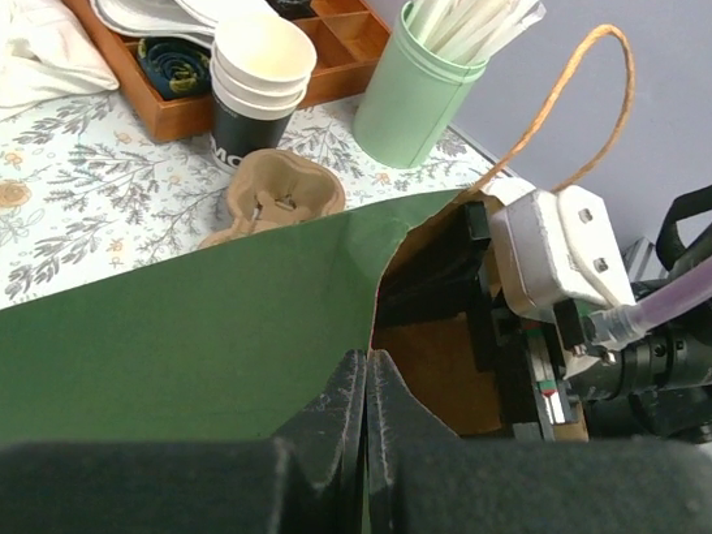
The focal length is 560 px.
Query: Tell me the distance from the viewpoint to pixel (113, 233).
(A) 109 mm
(B) 183 mm
(C) 306 mm
(D) 513 mm
Result: D
Query: Camera distance of pixel (159, 143)?
(A) 584 mm
(B) 298 mm
(C) 152 mm
Result: A
Query: Between pixel (113, 233) and pixel (400, 31), how far is it?
(A) 167 mm
(B) 694 mm
(C) 340 mm
Result: C
Query: I need the actual distance from pixel (159, 143) to pixel (39, 85), not the on-screen one.
(A) 247 mm
(B) 117 mm
(C) 1092 mm
(D) 519 mm
Result: B
Query: Of pixel (586, 324) and pixel (39, 85), which sits deeper in the scene?
(A) pixel (39, 85)
(B) pixel (586, 324)
Result: A
Query: Which sits in front relative to the camera, pixel (142, 407) or pixel (138, 30)?
(A) pixel (142, 407)
(B) pixel (138, 30)
Result: A
Query: Where along the depth axis is pixel (400, 31), counting from the camera?
(A) 571 mm
(B) 1208 mm
(C) 2554 mm
(D) 5402 mm
Result: A
Query: How far is pixel (142, 407) to pixel (586, 324)?
(A) 74 mm
(B) 307 mm
(C) 151 mm
Result: C
